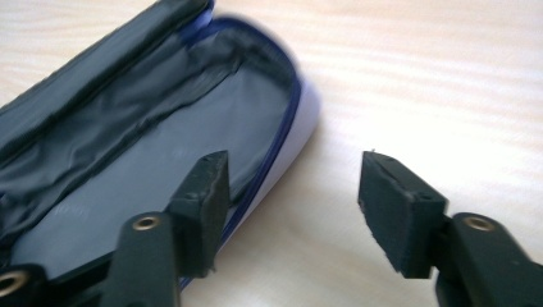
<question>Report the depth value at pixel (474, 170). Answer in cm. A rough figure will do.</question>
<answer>14 cm</answer>
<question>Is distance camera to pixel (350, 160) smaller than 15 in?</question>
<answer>yes</answer>
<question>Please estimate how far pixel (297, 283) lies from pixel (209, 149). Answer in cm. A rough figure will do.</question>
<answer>10 cm</answer>
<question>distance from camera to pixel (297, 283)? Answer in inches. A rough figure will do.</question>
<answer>6 in</answer>
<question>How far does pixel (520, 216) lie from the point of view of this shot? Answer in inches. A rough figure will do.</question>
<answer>5 in</answer>
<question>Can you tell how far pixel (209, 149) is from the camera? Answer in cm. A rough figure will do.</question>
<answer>18 cm</answer>
